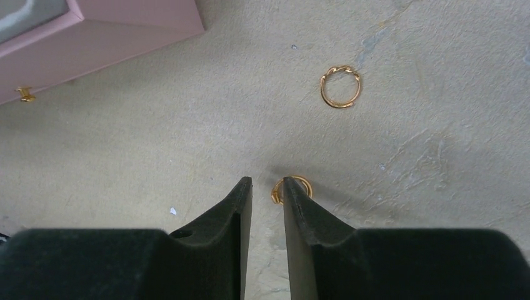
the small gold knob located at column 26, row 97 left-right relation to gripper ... left
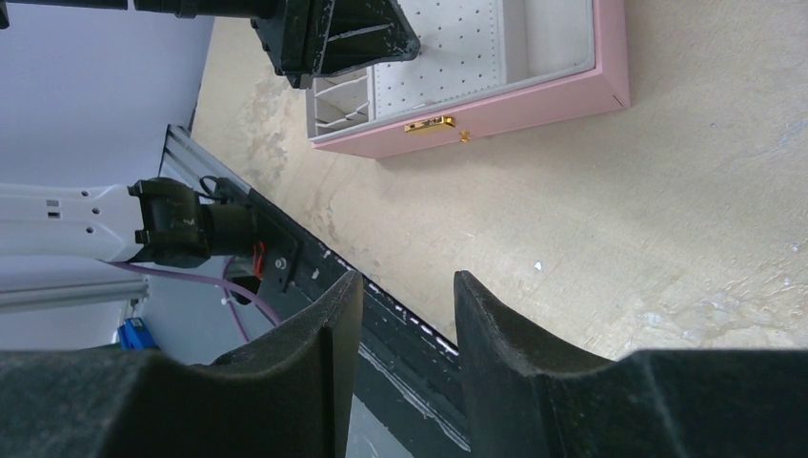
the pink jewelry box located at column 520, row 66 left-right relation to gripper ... right
